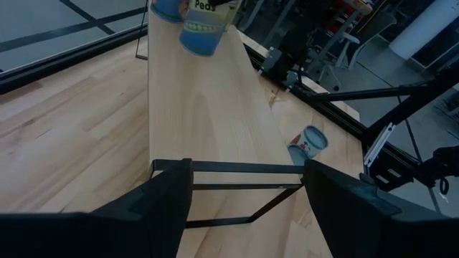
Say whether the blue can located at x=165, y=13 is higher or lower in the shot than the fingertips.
Higher
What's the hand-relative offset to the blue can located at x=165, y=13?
Left 129 millimetres, up 113 millimetres and forward 361 millimetres
